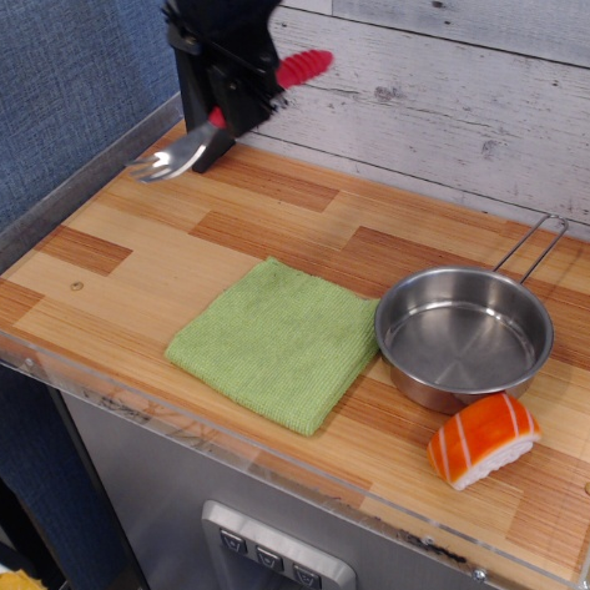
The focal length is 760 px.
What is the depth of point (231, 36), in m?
0.370
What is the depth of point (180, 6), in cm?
37.2
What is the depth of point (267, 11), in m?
0.377
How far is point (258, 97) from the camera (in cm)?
38.1
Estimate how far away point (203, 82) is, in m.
0.422
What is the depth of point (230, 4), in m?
0.364
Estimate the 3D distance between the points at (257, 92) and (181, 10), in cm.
5.4
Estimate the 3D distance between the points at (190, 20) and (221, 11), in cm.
1.9
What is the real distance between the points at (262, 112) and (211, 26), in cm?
6.5
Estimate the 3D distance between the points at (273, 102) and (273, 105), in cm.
0.1
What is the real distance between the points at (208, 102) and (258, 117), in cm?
3.5
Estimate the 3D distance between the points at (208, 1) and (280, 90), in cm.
5.2
